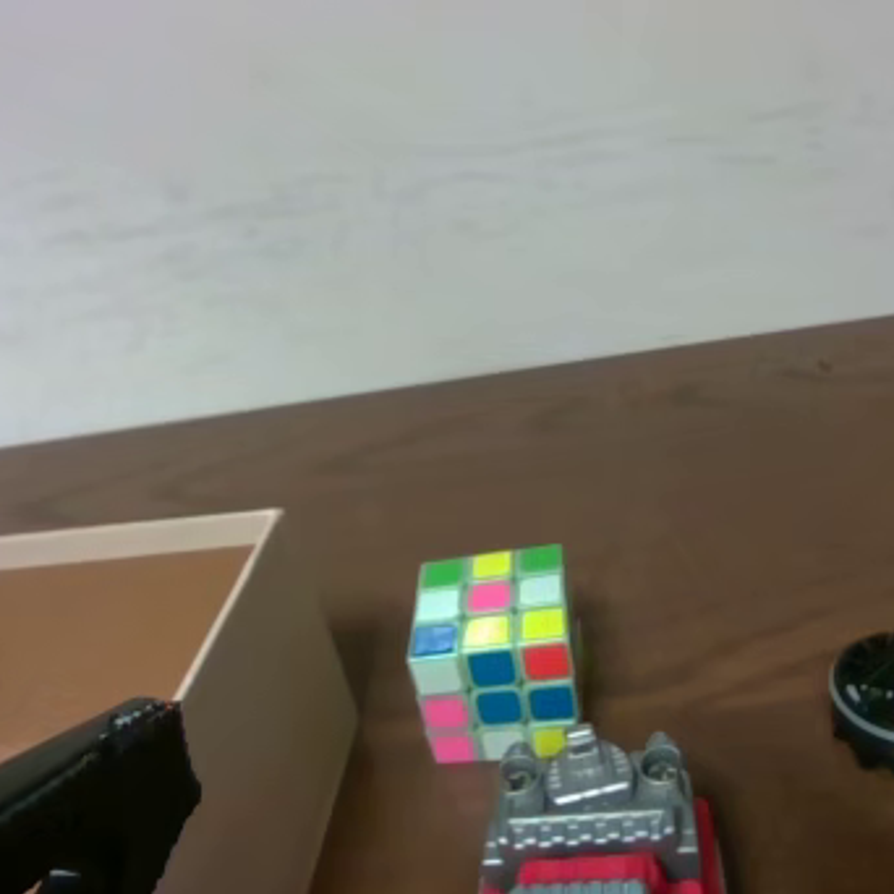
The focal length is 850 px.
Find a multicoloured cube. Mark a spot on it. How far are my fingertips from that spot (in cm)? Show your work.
Where the fingertips would meet: pixel (573, 778), depth ≈ 9.5 cm
Multicoloured cube: pixel (492, 652), depth ≈ 28.1 cm
Forward = object depth - fingertip depth = 28.1 - 9.5 = 18.6 cm
Right of the fingertips ≈ -2.7 cm
Down from the fingertips ≈ 2.6 cm
Straight-line distance = √(forward² + right² + down²) = √(18.6² + (-2.7)² + 2.6²) = 19.0 cm
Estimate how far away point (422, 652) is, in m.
0.284
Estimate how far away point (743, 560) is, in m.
0.391
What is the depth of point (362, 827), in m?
0.293
